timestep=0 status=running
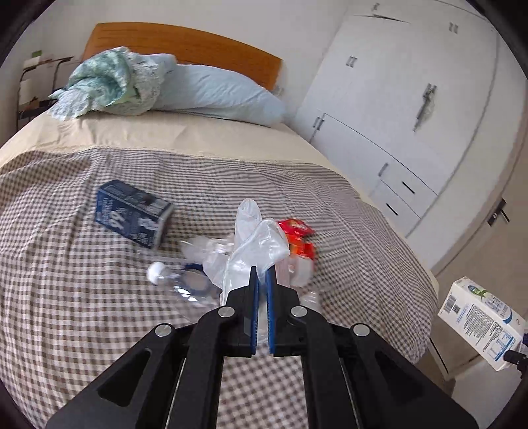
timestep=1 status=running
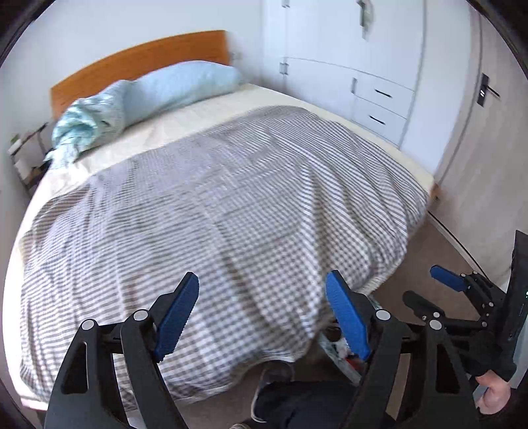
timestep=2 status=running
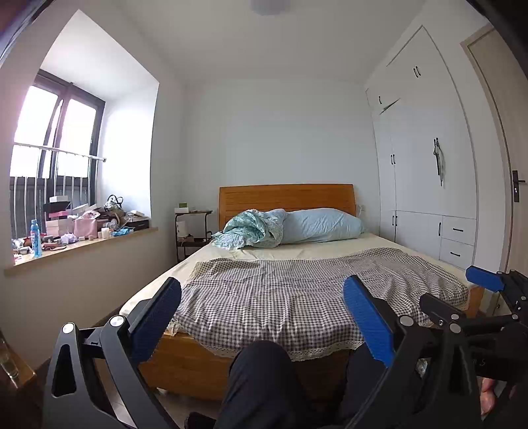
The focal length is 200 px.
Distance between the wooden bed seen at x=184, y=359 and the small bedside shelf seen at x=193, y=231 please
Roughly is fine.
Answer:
approx. 188 cm
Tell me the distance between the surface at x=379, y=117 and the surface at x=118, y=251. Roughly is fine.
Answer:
approx. 332 cm
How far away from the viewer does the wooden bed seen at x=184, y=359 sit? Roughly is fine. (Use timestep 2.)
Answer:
approx. 53 cm
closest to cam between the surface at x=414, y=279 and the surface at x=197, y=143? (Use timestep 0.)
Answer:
the surface at x=414, y=279
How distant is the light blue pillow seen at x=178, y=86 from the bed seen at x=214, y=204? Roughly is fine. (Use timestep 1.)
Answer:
approx. 103 cm
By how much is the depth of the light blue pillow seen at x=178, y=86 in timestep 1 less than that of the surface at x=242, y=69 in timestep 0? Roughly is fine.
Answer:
39 cm
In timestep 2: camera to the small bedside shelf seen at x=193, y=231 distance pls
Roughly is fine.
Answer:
approx. 230 cm
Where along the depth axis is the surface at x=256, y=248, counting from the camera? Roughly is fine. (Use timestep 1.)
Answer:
approx. 38 cm
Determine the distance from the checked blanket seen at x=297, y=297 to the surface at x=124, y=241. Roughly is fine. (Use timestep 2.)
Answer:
approx. 146 cm
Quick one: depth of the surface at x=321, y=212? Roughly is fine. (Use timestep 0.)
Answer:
approx. 61 cm
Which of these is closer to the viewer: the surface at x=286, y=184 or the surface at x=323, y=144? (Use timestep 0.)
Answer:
the surface at x=286, y=184
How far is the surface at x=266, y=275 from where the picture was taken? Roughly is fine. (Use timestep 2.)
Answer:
approx. 101 cm
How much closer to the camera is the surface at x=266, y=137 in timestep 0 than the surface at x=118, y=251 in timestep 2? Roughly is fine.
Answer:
30 cm
